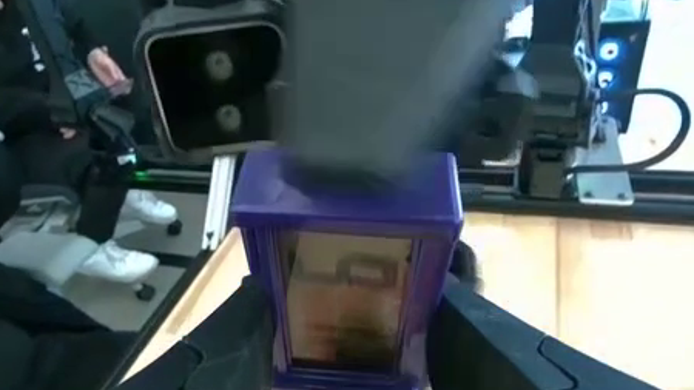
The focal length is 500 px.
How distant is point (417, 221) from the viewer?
2.91 inches

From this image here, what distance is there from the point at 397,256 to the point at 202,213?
625mm

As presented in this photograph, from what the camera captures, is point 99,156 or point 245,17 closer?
point 245,17

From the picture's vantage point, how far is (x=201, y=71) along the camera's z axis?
153mm

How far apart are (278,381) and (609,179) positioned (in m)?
0.543

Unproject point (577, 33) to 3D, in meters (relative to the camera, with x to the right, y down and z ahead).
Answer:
(0.201, -0.142, 0.461)

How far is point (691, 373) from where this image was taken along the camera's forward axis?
0.391m

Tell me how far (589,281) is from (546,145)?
0.464 ft

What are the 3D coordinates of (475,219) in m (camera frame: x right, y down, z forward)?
(0.143, 0.028, 0.574)

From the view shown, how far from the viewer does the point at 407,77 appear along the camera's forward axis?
0.065 metres

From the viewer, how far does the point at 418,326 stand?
0.303 ft

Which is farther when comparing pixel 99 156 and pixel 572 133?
pixel 99 156

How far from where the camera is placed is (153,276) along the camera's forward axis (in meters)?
1.751

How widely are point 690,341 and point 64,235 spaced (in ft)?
2.646

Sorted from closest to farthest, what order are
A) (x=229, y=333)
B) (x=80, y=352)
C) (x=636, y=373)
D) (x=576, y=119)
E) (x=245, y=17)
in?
(x=229, y=333) < (x=245, y=17) < (x=636, y=373) < (x=576, y=119) < (x=80, y=352)

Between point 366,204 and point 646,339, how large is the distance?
0.435 m

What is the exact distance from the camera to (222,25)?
0.146m

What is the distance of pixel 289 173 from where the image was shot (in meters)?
0.083

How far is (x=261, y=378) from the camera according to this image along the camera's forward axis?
0.269 ft

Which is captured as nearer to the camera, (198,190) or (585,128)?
(585,128)

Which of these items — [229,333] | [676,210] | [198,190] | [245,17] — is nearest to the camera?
[229,333]

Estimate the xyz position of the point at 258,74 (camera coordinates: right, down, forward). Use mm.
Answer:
(-28, -38, 158)

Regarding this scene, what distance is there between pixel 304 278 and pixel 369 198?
0.019 meters
